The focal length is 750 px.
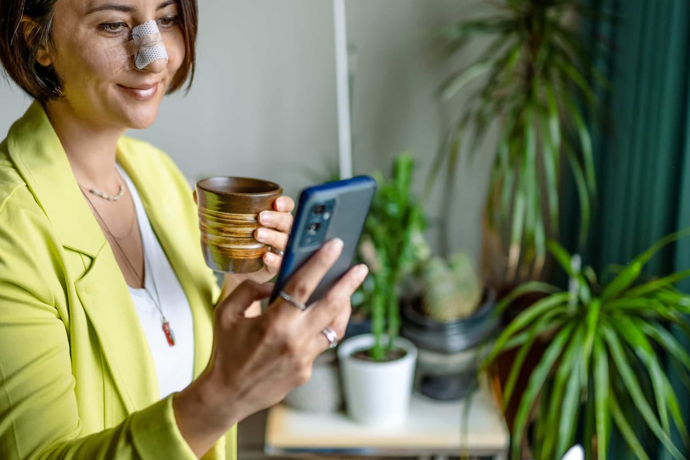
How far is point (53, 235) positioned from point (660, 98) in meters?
1.42

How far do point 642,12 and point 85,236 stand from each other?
1.50m

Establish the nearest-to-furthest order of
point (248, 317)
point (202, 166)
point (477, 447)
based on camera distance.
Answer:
point (248, 317), point (477, 447), point (202, 166)

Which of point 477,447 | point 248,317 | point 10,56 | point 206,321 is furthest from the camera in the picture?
point 477,447

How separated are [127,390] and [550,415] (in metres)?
0.93

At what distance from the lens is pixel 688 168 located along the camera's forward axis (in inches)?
63.7

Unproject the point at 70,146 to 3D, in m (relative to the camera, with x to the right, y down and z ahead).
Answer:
(-0.38, -0.11, 1.01)

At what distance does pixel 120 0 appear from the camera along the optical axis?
2.88 ft

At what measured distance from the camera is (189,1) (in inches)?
37.7

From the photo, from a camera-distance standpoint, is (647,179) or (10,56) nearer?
(10,56)

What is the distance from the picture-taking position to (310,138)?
217 cm

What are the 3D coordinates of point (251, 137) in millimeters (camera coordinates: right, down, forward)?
(-271, -267, 2138)

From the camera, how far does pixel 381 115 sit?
7.14 feet

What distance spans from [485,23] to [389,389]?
3.17ft

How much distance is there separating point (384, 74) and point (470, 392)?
37.5 inches

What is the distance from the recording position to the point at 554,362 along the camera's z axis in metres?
1.77

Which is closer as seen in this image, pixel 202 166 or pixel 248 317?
pixel 248 317

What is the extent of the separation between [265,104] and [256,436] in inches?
40.5

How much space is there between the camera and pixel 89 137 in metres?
1.01

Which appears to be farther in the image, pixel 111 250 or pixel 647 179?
pixel 647 179

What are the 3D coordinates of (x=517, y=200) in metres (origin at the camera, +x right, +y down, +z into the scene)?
(0.43, -0.08, 1.93)

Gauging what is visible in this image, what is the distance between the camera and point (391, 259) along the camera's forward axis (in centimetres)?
184

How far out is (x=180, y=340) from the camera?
105cm
